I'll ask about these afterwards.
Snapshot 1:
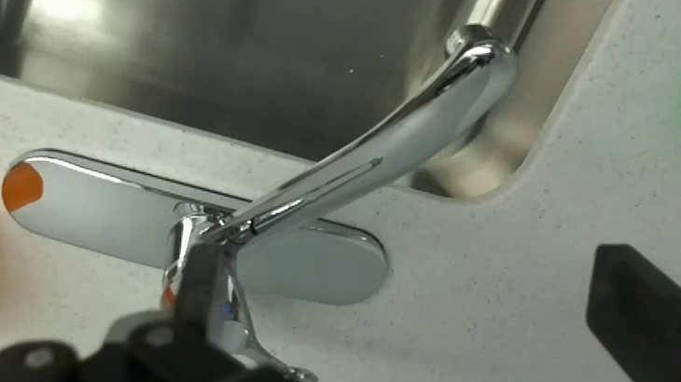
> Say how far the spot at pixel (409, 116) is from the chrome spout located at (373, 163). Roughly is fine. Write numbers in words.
twenty-nine millimetres
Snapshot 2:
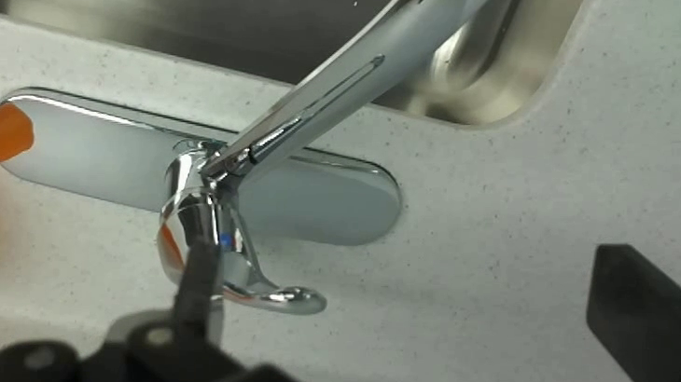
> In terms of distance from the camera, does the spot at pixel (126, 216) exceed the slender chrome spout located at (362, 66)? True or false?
true
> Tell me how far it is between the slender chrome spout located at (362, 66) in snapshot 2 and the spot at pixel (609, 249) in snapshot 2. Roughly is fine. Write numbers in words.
one hundred thirty-seven millimetres
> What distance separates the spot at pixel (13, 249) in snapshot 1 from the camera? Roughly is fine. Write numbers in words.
four hundred thirty-four millimetres
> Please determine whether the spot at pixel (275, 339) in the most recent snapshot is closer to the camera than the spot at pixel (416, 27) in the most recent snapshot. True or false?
false
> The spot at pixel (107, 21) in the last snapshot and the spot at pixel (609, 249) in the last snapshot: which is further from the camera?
the spot at pixel (107, 21) in the last snapshot
